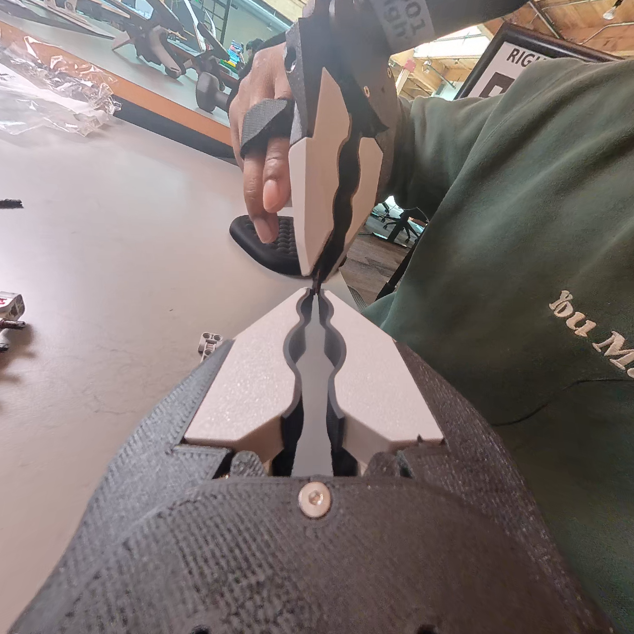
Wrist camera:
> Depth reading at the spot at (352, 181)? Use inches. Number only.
6.3
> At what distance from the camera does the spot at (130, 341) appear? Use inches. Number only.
7.3
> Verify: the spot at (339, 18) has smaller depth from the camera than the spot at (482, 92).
yes
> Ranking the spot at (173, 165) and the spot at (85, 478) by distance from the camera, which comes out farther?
spot at (173, 165)
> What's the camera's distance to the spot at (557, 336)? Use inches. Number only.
7.2
